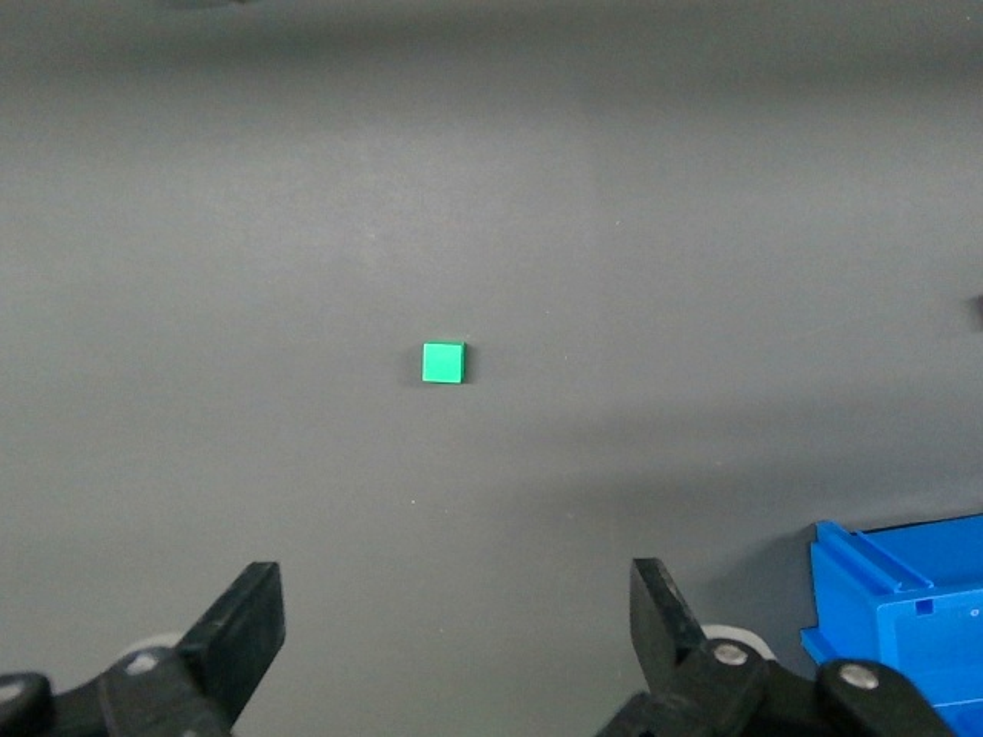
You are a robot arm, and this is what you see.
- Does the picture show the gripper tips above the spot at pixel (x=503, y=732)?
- Yes.
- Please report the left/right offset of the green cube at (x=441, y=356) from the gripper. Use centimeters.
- 4.2 cm left.
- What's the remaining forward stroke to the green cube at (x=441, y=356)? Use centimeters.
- 40.9 cm.
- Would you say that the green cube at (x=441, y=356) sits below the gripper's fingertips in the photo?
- No.
